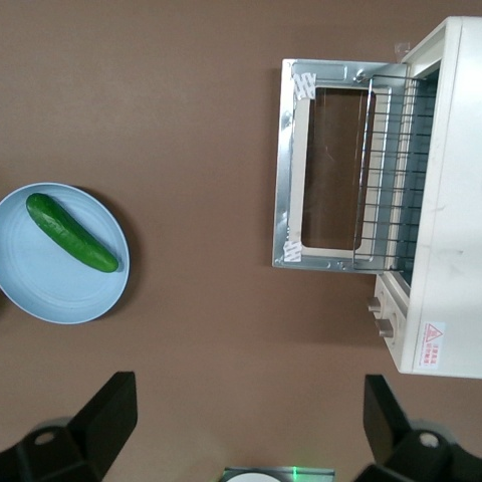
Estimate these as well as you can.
> How far apart are the jaw tips and the warning sticker located at (430, 343)?
0.309 meters
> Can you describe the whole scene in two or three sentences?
A light blue plate holding a green cucumber sits on a plain brown surface. On the right is a white toaster oven with its door open and a wire rack visible. Two black gripper fingers reach in from the bottom corners, with part of another object between them at the bottom edge.
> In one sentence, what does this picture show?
It shows a robot gripper's view of a brown surface with a cucumber on a blue plate and an open white toaster oven.
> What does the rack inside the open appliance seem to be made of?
Metal wire
